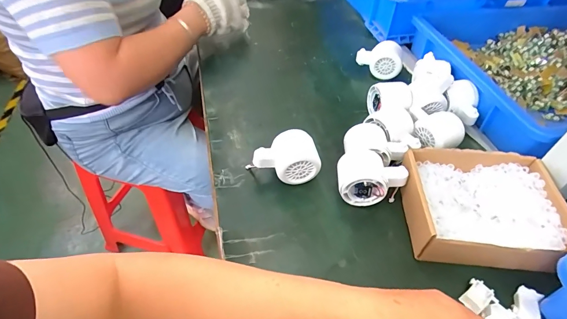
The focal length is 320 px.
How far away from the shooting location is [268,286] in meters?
0.276

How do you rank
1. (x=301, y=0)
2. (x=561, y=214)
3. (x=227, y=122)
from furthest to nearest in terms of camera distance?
(x=301, y=0) → (x=227, y=122) → (x=561, y=214)

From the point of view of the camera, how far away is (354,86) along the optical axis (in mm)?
621

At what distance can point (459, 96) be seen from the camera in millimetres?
512

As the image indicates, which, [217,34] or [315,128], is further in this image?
[217,34]

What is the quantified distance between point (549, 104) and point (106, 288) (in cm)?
71.2

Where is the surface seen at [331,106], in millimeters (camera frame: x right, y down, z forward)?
(82, -92, 560)

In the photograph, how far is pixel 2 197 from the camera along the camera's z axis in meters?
1.599

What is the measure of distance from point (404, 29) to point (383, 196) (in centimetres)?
45.9

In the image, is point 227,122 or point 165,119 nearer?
point 227,122

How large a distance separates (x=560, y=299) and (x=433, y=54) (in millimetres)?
453

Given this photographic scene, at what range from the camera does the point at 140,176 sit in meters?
0.712

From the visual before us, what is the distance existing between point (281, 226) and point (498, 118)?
0.377 meters

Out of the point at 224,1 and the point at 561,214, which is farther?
the point at 224,1

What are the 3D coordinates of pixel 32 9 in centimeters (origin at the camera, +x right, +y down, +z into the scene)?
(-34.3, -20.5, 44.2)

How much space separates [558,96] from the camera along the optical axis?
1.889 feet

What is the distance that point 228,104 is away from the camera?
57.0cm

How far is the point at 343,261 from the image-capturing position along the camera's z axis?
36.3 centimetres

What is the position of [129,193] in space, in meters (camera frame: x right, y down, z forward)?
(-0.567, 0.125, 1.193)

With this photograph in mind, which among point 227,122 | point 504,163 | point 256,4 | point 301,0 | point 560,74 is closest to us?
point 504,163

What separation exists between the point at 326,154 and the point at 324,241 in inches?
6.22

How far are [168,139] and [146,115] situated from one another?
0.244 ft

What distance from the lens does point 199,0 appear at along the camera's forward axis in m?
0.583
